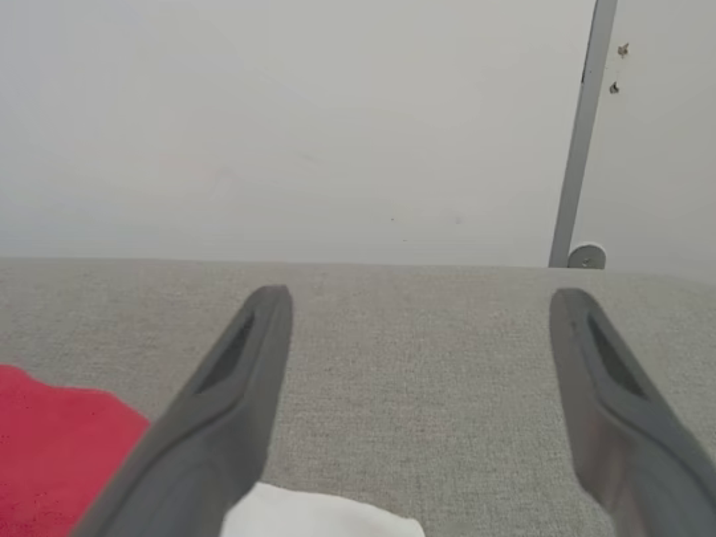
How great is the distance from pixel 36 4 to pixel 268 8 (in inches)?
7.21

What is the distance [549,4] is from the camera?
1.670 feet

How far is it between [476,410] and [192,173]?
37.1cm

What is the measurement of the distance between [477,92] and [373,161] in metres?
0.11

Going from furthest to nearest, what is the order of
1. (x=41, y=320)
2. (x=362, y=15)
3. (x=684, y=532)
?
(x=362, y=15) > (x=41, y=320) > (x=684, y=532)

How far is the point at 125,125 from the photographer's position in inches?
22.76

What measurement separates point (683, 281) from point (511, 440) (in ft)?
0.78

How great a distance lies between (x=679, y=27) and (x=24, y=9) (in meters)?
0.57

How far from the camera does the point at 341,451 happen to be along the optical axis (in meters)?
0.32

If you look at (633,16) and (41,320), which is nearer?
(41,320)

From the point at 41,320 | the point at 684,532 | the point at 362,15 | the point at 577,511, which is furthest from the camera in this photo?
the point at 362,15

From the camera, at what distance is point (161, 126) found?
0.58m

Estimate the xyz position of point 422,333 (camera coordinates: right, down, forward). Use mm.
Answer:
(39, 38, 397)

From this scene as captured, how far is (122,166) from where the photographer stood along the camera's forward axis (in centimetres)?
60.1

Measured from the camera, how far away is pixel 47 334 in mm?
387

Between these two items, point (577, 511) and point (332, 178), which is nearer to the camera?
point (577, 511)

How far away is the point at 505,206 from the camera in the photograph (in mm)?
619

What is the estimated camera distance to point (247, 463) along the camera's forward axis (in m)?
0.09

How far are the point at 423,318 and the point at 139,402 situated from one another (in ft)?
0.55

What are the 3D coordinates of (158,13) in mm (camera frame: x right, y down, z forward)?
(-161, -205, 522)

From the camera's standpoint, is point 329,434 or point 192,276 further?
point 192,276

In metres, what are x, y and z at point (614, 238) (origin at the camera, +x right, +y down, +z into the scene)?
(0.282, -0.032, 0.703)

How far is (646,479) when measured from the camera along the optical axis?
0.07 metres
